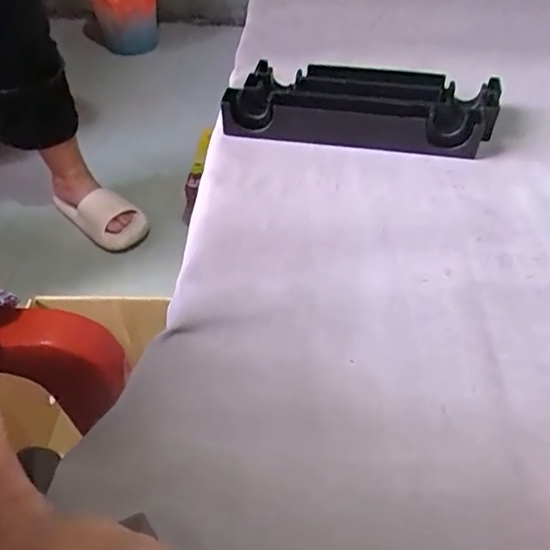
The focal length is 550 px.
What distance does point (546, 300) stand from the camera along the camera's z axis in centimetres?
32.6

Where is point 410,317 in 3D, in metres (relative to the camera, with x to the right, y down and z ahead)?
(0.078, 0.024, 0.316)

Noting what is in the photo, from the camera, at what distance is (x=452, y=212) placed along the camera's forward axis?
0.373 metres

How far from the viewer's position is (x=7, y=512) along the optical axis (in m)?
0.195

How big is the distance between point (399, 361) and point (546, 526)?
98 mm

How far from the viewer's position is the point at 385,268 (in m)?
0.345

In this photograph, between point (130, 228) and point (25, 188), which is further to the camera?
point (25, 188)

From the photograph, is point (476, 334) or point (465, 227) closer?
point (476, 334)

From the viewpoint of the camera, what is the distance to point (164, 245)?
123.9 cm

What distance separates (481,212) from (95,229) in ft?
2.944

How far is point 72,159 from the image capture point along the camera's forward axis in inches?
41.59

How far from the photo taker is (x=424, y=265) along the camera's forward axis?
347 mm

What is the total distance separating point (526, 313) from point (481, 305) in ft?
0.083

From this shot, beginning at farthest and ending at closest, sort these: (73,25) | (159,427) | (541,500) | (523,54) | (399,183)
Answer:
1. (73,25)
2. (523,54)
3. (399,183)
4. (159,427)
5. (541,500)

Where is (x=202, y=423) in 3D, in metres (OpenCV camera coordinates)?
(-0.036, 0.074, 0.276)

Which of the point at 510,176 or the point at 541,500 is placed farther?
the point at 510,176

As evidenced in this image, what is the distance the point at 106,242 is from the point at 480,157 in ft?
2.809

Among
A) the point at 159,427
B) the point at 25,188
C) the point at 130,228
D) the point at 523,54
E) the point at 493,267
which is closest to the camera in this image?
the point at 159,427

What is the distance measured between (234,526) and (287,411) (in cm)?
5.9

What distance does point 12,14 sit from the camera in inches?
33.23

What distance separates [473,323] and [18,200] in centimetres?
116.7

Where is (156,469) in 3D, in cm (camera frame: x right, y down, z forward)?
(-5.8, 9.4, 26.7)

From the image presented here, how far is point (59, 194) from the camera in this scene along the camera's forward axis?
1.126 meters
